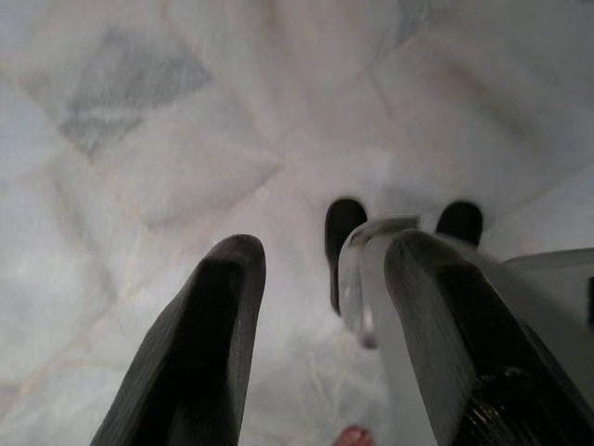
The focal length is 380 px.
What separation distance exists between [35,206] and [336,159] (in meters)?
0.52

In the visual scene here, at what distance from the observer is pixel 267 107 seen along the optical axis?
0.61m

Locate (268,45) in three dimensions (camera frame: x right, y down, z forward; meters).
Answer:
(-0.053, -0.281, 0.602)

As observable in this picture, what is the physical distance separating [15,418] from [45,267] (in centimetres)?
29.3

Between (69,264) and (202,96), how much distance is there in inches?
14.73

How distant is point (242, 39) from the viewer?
603 mm

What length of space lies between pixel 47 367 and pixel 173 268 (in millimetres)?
302

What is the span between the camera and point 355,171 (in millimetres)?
621

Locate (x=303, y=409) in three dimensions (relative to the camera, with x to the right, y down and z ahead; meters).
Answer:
(0.003, 0.336, 0.668)

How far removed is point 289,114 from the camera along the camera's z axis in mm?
613

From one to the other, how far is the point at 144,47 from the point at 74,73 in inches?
4.95

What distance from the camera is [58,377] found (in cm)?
67.5

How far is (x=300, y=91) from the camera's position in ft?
2.00

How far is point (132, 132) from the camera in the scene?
2.049 feet

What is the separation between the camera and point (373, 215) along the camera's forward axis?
2.062 ft

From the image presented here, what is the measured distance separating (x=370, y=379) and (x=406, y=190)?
33.5cm

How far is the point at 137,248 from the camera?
2.117 ft

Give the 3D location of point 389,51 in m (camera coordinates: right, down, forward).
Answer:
(0.140, -0.270, 0.600)
